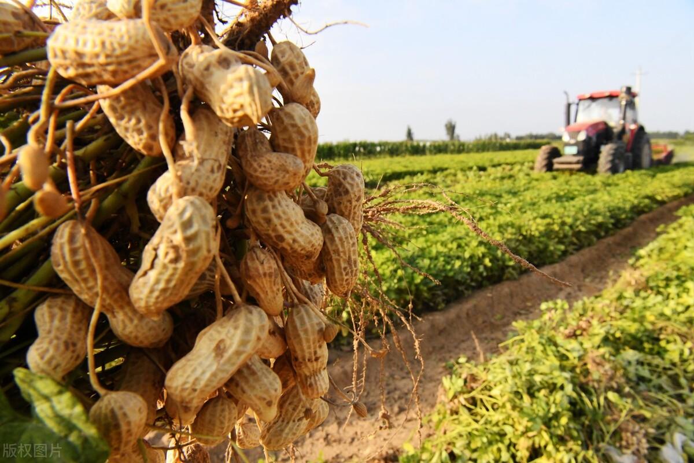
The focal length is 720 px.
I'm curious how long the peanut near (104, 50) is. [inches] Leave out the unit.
1.5
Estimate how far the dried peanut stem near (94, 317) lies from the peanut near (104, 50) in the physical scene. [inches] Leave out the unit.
3.2
